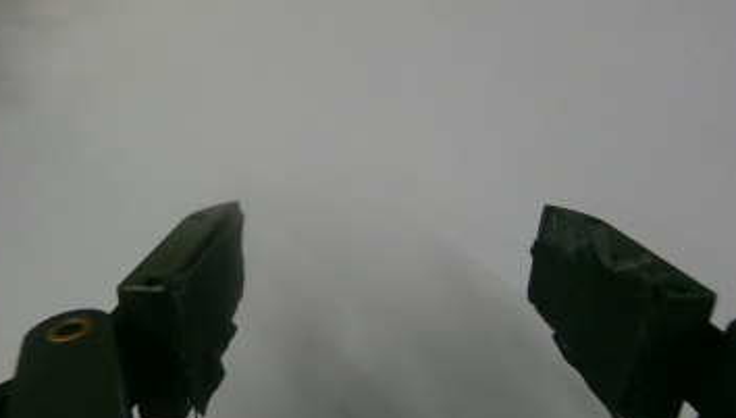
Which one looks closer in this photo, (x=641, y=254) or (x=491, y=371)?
(x=641, y=254)

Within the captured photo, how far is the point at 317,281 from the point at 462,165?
0.09m

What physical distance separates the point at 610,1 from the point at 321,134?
0.755ft

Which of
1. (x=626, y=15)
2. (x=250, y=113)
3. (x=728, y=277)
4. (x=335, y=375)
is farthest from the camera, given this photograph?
(x=626, y=15)

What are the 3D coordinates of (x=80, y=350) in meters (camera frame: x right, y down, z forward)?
(-0.039, 0.019, 0.059)

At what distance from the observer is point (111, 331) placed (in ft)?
0.20

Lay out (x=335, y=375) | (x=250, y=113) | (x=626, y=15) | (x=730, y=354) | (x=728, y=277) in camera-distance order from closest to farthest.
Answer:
(x=730, y=354)
(x=335, y=375)
(x=728, y=277)
(x=250, y=113)
(x=626, y=15)

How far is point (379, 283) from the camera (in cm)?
17.1

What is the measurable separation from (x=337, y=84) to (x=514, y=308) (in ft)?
0.48

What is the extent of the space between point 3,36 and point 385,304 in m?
0.28

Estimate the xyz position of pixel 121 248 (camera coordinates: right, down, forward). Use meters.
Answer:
(-0.098, 0.016, 0.173)

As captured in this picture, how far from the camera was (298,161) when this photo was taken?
8.17 inches

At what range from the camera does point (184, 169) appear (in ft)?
0.66

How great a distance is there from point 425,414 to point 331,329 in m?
0.04

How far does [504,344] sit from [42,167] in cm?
20.9

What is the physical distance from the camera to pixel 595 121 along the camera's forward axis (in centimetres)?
23.5

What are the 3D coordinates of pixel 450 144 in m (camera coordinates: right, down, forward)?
(0.039, -0.031, 0.219)

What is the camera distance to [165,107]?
0.23 metres

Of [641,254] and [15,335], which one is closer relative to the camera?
[641,254]

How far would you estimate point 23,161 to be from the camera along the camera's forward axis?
19.8cm

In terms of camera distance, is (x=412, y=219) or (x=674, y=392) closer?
(x=674, y=392)

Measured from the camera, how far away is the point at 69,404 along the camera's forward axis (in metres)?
0.05

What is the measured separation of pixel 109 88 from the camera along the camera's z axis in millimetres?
231
